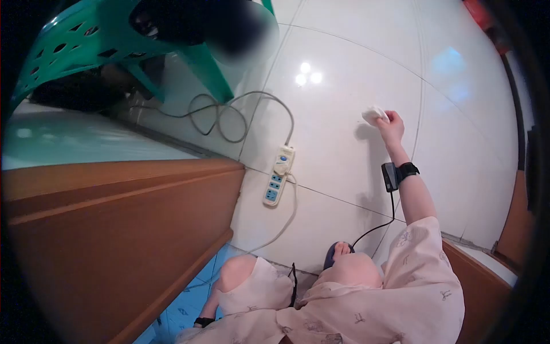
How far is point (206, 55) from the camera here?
1.245 feet

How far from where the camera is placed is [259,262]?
0.288 meters

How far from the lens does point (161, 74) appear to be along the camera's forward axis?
0.589 meters

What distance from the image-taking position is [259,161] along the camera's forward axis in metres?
0.574

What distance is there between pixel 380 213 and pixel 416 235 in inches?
12.63

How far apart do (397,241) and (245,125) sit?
1.791ft

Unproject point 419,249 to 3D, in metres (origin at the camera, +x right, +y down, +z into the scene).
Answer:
(0.237, 0.126, 0.181)

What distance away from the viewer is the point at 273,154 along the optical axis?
56.0 cm

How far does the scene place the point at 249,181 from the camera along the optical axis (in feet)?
1.915

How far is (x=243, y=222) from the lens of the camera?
0.592 metres

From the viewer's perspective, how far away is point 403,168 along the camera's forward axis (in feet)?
1.117

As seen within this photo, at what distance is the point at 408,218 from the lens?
301 millimetres

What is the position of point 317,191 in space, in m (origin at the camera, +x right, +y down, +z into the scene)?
(0.154, 0.069, 0.565)

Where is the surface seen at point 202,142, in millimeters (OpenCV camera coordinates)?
(-245, -103, 598)

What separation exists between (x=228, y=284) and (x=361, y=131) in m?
0.553
